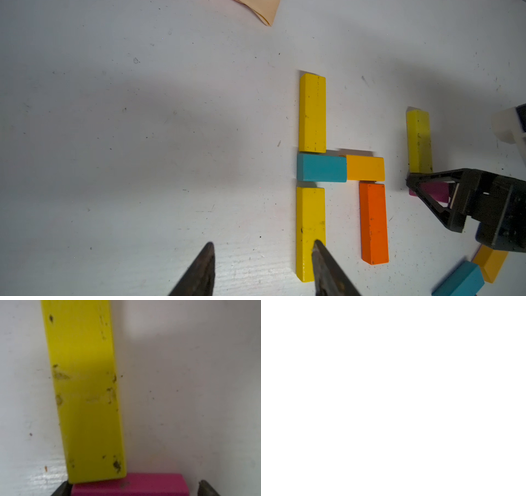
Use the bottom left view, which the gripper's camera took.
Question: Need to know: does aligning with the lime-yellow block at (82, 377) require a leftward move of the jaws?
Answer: Yes

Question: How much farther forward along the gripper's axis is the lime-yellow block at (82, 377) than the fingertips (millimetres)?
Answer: Approx. 6 mm

